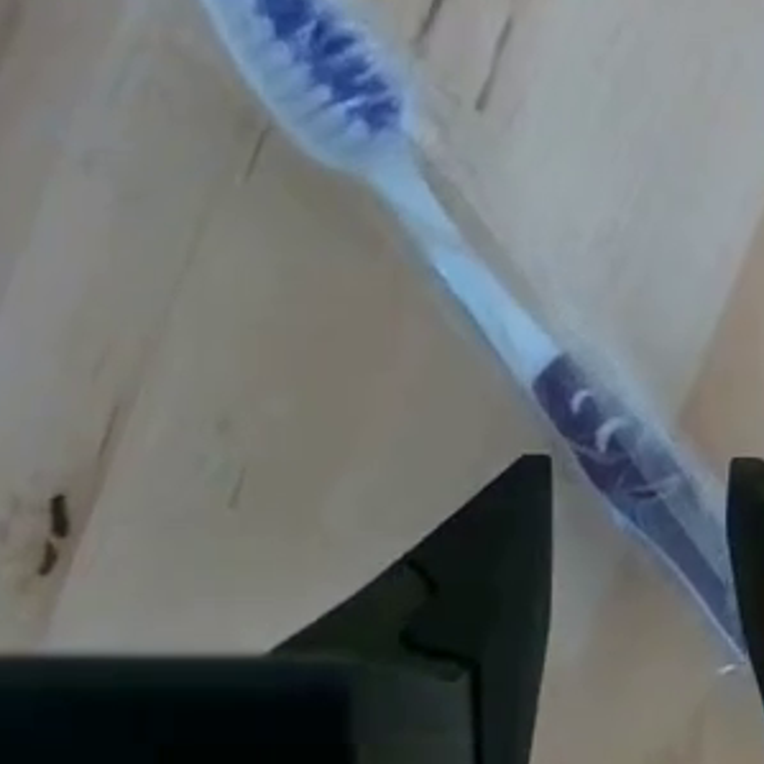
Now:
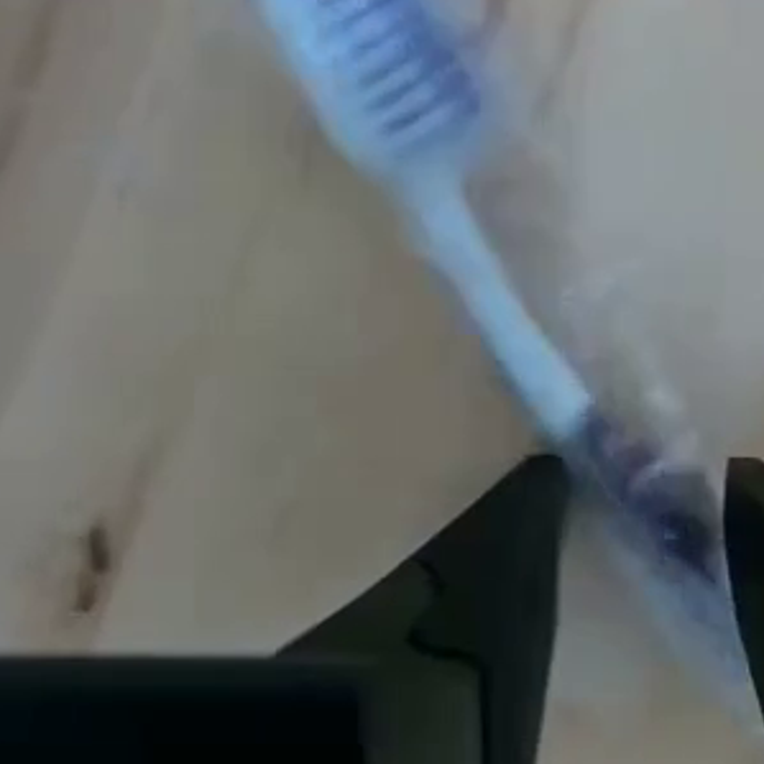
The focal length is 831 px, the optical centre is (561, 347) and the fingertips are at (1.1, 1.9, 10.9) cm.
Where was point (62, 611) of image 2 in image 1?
[26, 576]
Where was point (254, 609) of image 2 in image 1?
[224, 578]
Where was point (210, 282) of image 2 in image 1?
[168, 266]
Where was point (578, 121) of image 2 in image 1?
[521, 119]
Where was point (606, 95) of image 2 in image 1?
[540, 94]
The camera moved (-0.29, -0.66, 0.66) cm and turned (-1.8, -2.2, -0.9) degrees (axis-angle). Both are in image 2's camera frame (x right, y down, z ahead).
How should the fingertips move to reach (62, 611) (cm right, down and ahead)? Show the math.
In image 1: (26, 576)
Lens distortion: small
Corrected for the turn = (26, 576) rotated by (1.8, 2.2, 0.9) degrees = (71, 535)
Parallax in y = 535 - 611 = -76 px
Pixels from centre = 535 - 347 = 188 px
Depth = (focal length * move down - pixels from centre * move ahead) / parallax = (831 * (-0.66) - 188 * 0.66) / (-76) = (-548.46 - 124.08) / (-76) = -672.54 / (-76) = 8.8 cm
Right of the camera = (x - centre x) * depth / focal length = (62 - 561) * 8.8 / 831 = -5.3 cm
Down from the camera = (y - centre y) * depth / focal length = (611 - 347) * 8.8 / 831 = 2.8 cm
Offset = (right, down, depth) - fingertips = (-5.3, 2.8, 8.8) - (1.1, 1.9, 10.9) = (-6.4, 0.9, -2.1) cm
Would the fingertips close on that exact spot? no
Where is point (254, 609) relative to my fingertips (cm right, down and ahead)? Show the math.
In image 1: (224, 578)
Lens distortion: small
Corrected for the turn = (224, 578) rotated by (1.8, 2.2, 0.9) degrees = (260, 542)
Parallax in y = 542 - 609 = -67 px
Pixels from centre = 542 - 347 = 195 px
Depth = (focal length * move down - pixels from centre * move ahead) / parallax = (831 * (-0.66) - 195 * 0.66) / (-67) = (-548.46 - 128.7) / (-67) = -677.16 / (-67) = 10.1 cm
Right of the camera = (x - centre x) * depth / focal length = (254 - 561) * 10.1 / 831 = -3.7 cm
Down from the camera = (y - centre y) * depth / focal length = (609 - 347) * 10.1 / 831 = 3.2 cm
Offset = (right, down, depth) - fingertips = (-3.7, 3.2, 10.1) - (1.1, 1.9, 10.9) = (-4.8, 1.3, -0.8) cm
Would the fingertips close on that exact spot? maybe
